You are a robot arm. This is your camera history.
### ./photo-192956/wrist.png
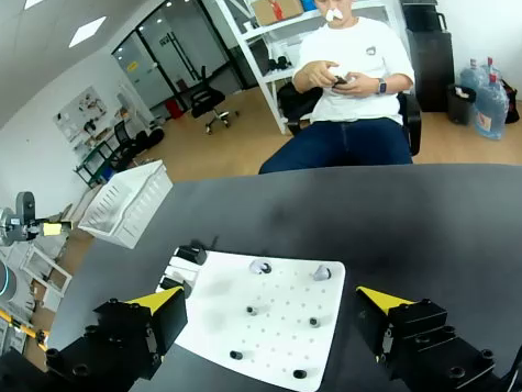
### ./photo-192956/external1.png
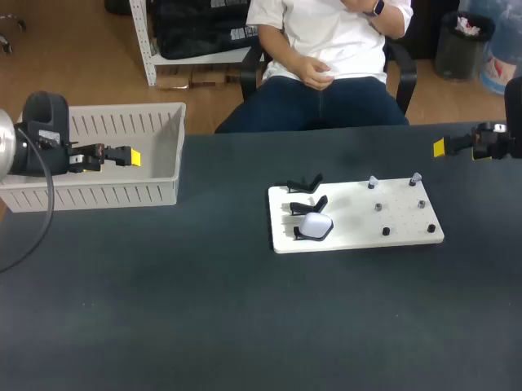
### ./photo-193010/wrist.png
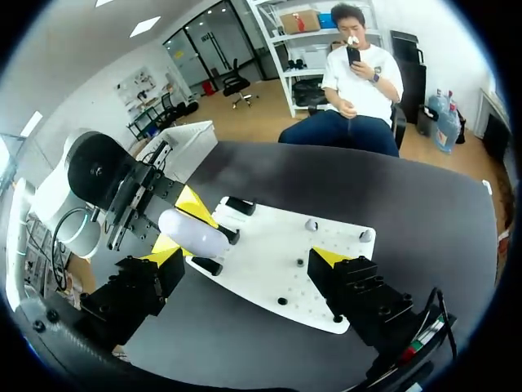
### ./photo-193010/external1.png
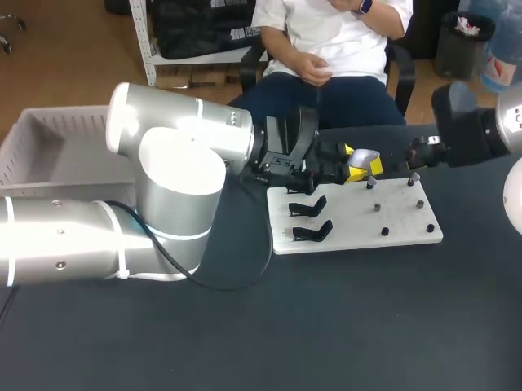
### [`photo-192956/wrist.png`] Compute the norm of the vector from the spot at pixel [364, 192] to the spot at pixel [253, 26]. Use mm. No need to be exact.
1759

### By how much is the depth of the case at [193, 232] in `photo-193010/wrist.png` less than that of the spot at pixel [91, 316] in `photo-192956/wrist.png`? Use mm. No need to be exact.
278

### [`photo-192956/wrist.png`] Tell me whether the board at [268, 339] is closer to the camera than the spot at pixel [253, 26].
yes

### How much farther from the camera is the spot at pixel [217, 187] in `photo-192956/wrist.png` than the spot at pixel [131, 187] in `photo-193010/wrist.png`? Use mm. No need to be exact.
361

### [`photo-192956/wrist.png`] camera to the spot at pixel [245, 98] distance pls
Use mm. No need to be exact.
3452

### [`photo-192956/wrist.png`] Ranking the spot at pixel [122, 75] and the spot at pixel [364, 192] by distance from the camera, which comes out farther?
spot at pixel [122, 75]

